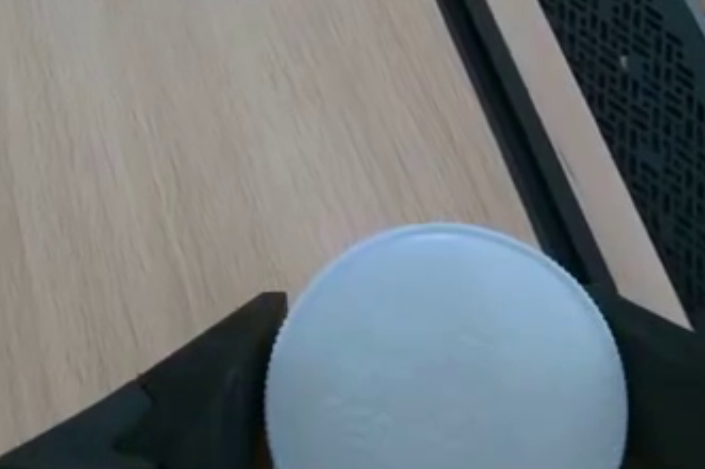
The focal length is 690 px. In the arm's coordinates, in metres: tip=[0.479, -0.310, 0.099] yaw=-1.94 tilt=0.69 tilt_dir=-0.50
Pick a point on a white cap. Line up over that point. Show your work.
White cap: at (446, 391)
Where the gripper would land: (430, 317)
Offset right in the image: about -0.003 m
Offset up in the image: about -0.013 m
Image right, in the arm's axes = (cos(yaw), sin(yaw)) = (cos(-1.94), sin(-1.94)) = (-0.361, -0.933)
Image up, in the arm's axes = (-sin(yaw), cos(yaw)) = (0.933, -0.361)
Move = offset right * image right + offset up * image up = -0.003 * (-0.361, -0.933) + (-0.013) * (0.933, -0.361) = (-0.011, 0.007) m
New position = tip + move = (0.479, -0.310) + (-0.011, 0.007) = (0.468, -0.303) m
Distance to move = sqrt((-0.011)^2 + 0.007^2) = 0.013 m
Lined up before the move (within 0.02 m)? 0.013 < 0.02, so yes
